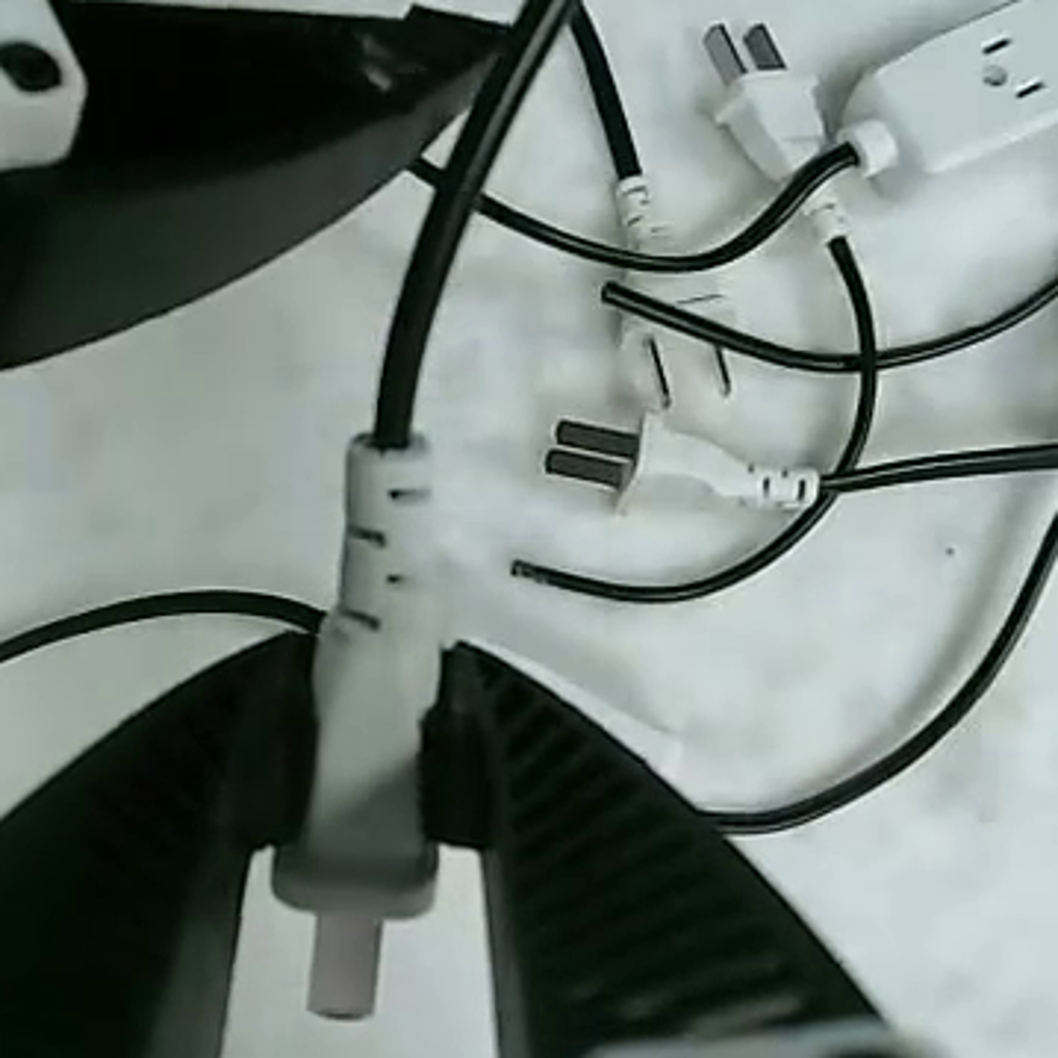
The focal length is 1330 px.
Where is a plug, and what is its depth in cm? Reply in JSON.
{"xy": [1009, 78], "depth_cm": 27.1}
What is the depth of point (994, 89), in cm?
27.1
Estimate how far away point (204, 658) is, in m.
0.267
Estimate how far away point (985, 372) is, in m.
0.279
